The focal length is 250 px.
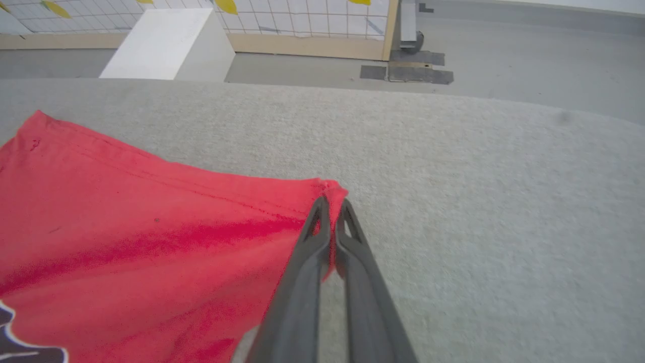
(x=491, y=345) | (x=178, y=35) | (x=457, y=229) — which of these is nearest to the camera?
(x=491, y=345)

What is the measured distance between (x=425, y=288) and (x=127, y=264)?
0.594ft

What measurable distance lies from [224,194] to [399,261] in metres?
0.12

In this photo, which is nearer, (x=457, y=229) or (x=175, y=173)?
(x=457, y=229)

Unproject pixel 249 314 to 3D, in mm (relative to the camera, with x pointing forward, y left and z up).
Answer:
(133, 39, -73)

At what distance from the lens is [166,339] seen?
0.13 metres

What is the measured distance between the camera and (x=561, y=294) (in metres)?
0.14

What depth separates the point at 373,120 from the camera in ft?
0.67

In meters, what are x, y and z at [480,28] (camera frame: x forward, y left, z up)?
(0.732, -0.478, 0.458)

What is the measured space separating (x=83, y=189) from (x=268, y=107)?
0.15 metres

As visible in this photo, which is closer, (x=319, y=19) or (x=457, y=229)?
(x=457, y=229)

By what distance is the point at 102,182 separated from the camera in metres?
0.18

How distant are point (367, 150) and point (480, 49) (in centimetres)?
75.5

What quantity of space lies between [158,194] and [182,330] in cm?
9.1

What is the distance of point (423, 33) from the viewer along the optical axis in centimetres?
74.2

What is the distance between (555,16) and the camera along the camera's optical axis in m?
0.68

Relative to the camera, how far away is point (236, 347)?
0.430 feet

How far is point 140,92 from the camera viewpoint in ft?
0.78

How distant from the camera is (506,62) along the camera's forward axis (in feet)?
2.23

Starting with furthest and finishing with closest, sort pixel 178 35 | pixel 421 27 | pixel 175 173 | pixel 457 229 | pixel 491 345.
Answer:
pixel 421 27 → pixel 178 35 → pixel 175 173 → pixel 457 229 → pixel 491 345

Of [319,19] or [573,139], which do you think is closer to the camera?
[573,139]

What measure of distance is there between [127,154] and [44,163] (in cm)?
7.5

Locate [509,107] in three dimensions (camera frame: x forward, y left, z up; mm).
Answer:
(207, -159, 62)
